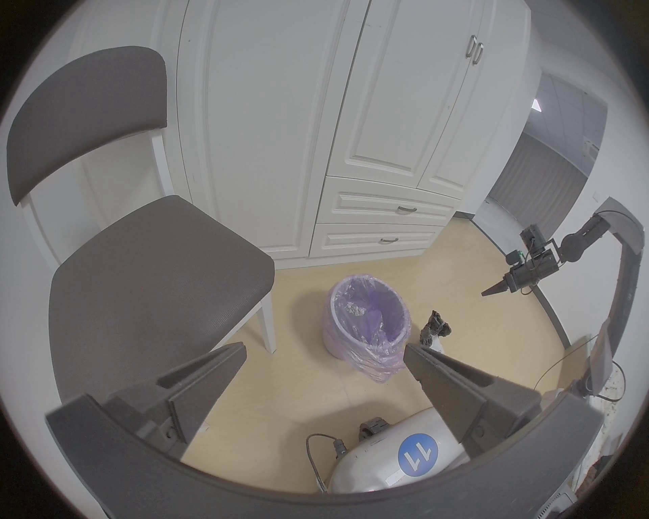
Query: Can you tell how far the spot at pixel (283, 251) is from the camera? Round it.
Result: 27 inches.
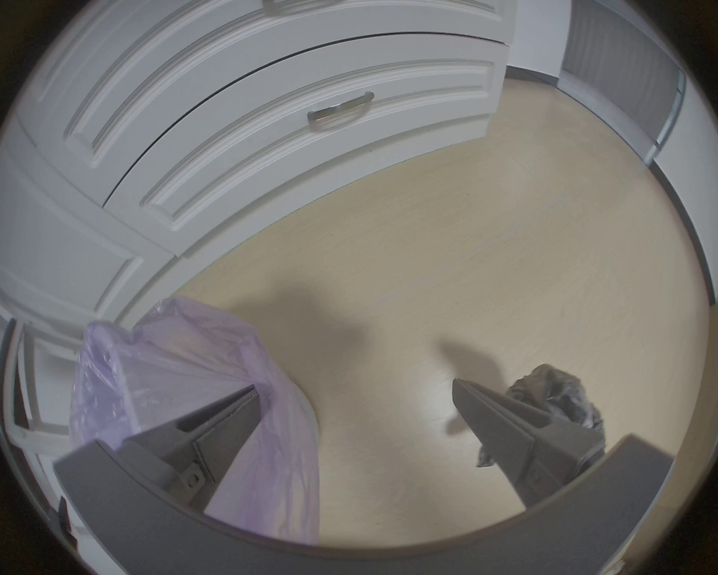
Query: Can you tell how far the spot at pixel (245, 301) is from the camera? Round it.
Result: 13 inches.
